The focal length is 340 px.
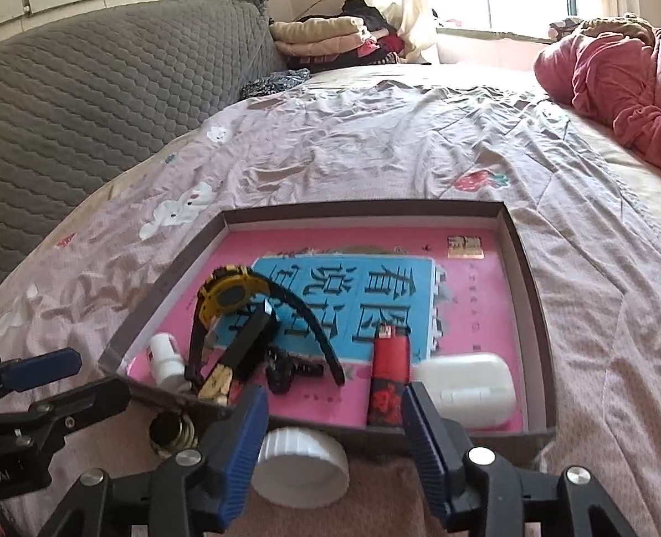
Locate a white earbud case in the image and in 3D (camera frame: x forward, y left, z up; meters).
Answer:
(469, 388), at (0.157, -0.072, -0.060)

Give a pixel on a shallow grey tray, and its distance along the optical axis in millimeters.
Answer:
[535, 316], 183 millimeters

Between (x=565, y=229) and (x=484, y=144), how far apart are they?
8.49 inches

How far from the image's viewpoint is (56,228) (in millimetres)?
594

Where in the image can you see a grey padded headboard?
(64, 100)

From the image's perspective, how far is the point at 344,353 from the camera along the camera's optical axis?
8.63 inches

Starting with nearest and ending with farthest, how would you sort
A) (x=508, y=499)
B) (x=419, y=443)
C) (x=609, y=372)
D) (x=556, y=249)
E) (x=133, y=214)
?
(x=508, y=499) → (x=419, y=443) → (x=609, y=372) → (x=556, y=249) → (x=133, y=214)

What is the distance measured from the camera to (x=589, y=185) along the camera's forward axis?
36.0 centimetres

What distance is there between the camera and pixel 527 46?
195.0 cm

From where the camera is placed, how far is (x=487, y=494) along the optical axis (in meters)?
0.055

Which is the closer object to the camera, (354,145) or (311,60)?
(354,145)

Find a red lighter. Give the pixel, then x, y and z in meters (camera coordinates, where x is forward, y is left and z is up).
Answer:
(388, 379), at (0.184, -0.033, -0.063)

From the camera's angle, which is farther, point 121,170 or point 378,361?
point 121,170

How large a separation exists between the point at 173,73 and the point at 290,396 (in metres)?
1.194

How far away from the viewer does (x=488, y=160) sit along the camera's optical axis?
0.430m

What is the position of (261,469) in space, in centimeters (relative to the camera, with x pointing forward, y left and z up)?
(14.1, 3.4, -9.6)

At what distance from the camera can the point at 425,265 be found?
277 millimetres

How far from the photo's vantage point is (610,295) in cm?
21.5

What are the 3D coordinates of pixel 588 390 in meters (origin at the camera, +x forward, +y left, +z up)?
(0.157, -0.161, -0.071)

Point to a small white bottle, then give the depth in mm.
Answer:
(167, 360), 208 mm

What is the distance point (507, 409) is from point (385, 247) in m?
0.188

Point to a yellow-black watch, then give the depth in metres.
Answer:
[230, 296], 0.258 metres

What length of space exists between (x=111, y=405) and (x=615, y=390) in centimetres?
29.6
